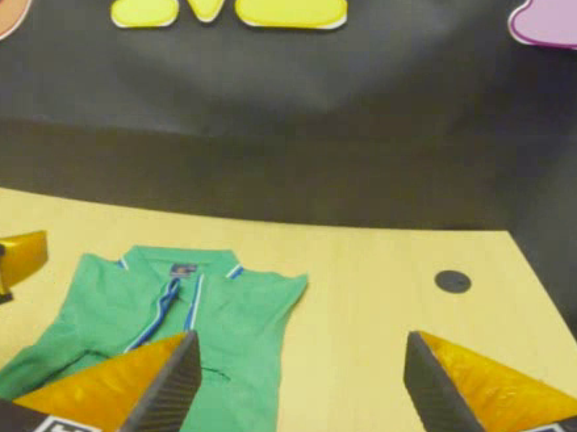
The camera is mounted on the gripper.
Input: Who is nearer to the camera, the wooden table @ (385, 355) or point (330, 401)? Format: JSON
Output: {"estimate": "point (330, 401)"}
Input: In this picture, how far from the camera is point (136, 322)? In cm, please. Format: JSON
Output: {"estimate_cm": 44.2}
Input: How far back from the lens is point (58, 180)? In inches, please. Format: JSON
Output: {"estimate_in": 27.9}
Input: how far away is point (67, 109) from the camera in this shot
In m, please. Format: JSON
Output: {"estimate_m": 0.630}
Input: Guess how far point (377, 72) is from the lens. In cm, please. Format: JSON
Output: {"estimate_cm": 54.9}
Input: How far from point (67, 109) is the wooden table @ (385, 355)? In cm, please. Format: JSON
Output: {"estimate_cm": 62.5}
